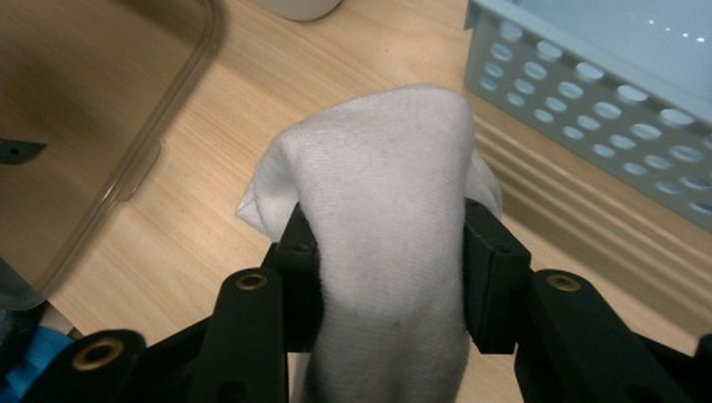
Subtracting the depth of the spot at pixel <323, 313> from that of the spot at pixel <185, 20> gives 155 mm.
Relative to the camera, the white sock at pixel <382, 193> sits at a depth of 82 mm.
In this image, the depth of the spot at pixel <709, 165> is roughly 127 mm.
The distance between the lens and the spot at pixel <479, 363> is 181 mm.
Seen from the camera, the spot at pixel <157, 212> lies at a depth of 218 mm.
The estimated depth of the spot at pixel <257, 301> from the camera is 64 mm.
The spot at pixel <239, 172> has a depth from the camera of 213 mm.
